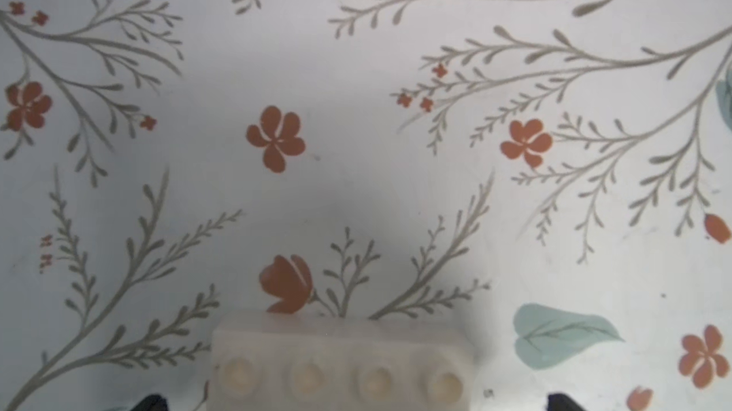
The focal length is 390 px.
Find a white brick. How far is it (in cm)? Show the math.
Position in the image: (336, 399)
Edge pixels: (207, 392), (470, 407)
Size in the image = sqrt((470 - 207)^2 + (407 - 392)^2) = 263 px
Actual size: about 6.2 cm
Distance from the camera = focal length * actual size / size in the image = 390 * 6.2 / 263 = 9.2 cm
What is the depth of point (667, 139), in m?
0.119
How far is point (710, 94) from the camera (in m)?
0.120
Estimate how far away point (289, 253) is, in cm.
11.3
